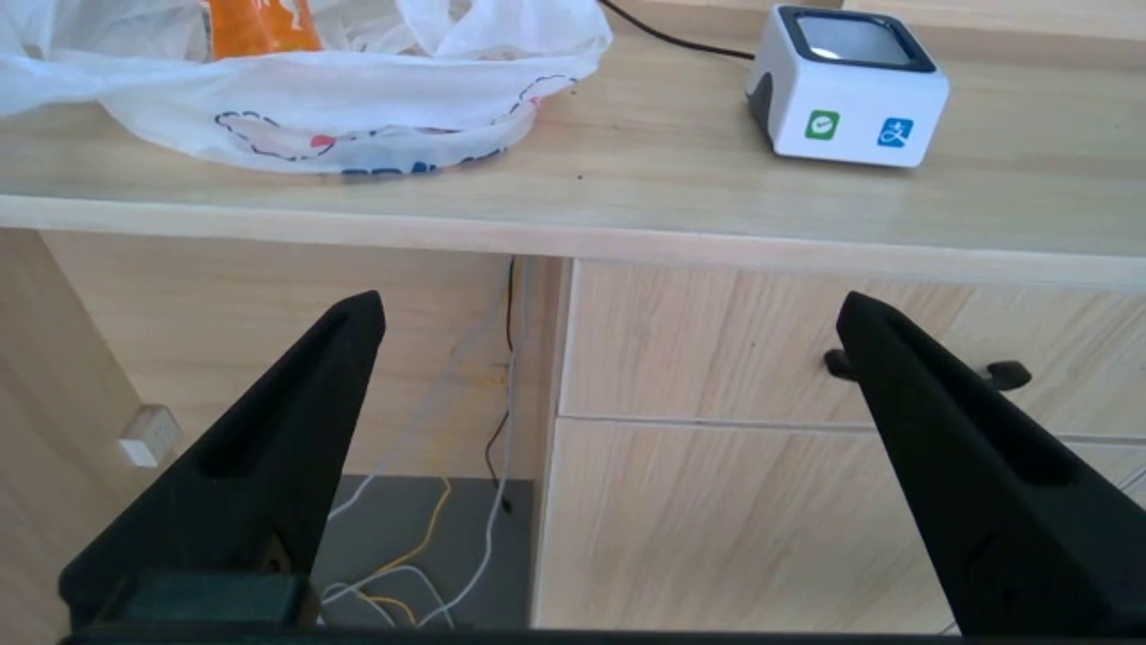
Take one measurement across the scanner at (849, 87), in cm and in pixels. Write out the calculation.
Real span ≈ 12.1 cm
Edge pixels: (750, 77), (947, 97)
Span in pixels = √((947 − 750)² + (97 − 77)²) = 198 px
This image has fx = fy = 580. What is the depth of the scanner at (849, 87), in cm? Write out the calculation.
Depth = focal length × real span ÷ span in pixels = 580 × 12.1 ÷ 198 = 35.4 cm
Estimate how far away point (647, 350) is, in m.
0.35
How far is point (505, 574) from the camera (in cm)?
108.4
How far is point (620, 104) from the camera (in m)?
0.41
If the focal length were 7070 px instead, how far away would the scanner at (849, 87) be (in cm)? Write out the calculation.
Depth = focal length × real span ÷ span in pixels = 7070 × 12.1 ÷ 198 = 432.1 cm
